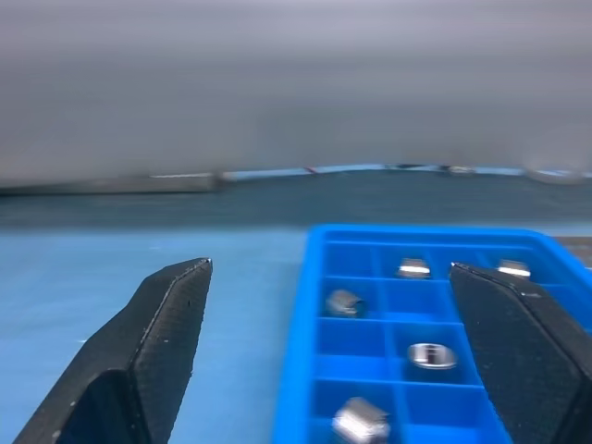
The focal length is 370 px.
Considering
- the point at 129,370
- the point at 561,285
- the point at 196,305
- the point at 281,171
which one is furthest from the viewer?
the point at 281,171

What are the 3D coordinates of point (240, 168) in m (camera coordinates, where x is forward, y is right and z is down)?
(0.671, -0.109, -0.105)

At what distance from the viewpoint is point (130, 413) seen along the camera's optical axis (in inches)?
2.48

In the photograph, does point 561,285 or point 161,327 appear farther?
point 561,285

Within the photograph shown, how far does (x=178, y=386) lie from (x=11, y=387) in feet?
0.896

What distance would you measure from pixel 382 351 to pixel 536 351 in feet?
0.665

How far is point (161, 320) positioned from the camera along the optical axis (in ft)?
0.233

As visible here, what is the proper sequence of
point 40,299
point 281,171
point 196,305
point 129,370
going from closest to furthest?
point 129,370
point 196,305
point 40,299
point 281,171

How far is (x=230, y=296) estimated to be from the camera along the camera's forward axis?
0.356 meters

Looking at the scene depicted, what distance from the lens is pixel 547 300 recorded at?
0.247 ft

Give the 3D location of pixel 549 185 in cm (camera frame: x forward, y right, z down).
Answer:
(64.3, 44.1, -7.3)

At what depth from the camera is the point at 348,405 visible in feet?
0.669

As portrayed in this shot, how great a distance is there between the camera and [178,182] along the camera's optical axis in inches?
24.82

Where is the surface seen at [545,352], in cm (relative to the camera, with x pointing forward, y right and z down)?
(6.7, 4.5, 2.3)

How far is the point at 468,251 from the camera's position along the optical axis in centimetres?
34.9

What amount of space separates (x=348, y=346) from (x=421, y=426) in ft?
0.235

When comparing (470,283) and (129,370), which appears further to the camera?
(470,283)

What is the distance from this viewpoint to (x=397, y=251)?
13.83 inches

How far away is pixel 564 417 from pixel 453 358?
0.194m

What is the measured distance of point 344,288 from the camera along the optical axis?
31.2 cm

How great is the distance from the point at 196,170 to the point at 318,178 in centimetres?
22.1

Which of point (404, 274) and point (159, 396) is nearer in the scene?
point (159, 396)
